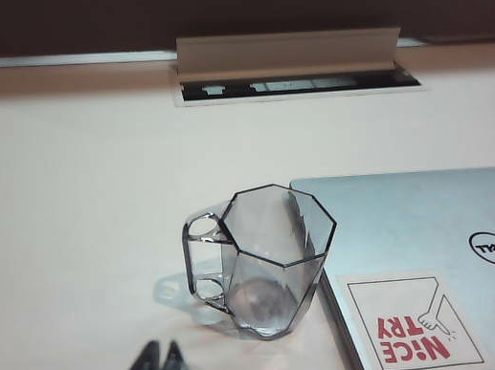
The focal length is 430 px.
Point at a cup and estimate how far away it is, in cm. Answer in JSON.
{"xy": [253, 264], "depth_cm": 28.7}
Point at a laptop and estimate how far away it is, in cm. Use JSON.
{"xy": [413, 282], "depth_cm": 37.0}
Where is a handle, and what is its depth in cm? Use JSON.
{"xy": [219, 237], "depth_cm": 31.3}
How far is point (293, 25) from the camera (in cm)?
72.5
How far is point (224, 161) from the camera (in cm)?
53.2
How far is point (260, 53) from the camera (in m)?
0.706
